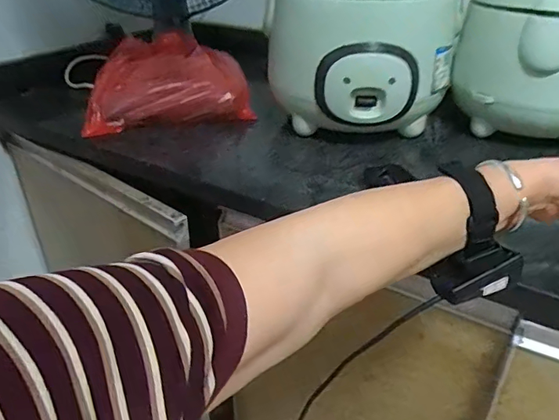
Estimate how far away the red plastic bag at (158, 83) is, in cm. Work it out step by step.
Edge pixels: (81, 131), (254, 112)
Actual span ~ 28.5 cm
Span in pixels = sqrt((254 - 81)**2 + (131 - 112)**2) = 174 px
Focal length ~ 480 px
Depth = focal length * actual span / span in pixels = 480 * 28.5 / 174 = 78.6 cm
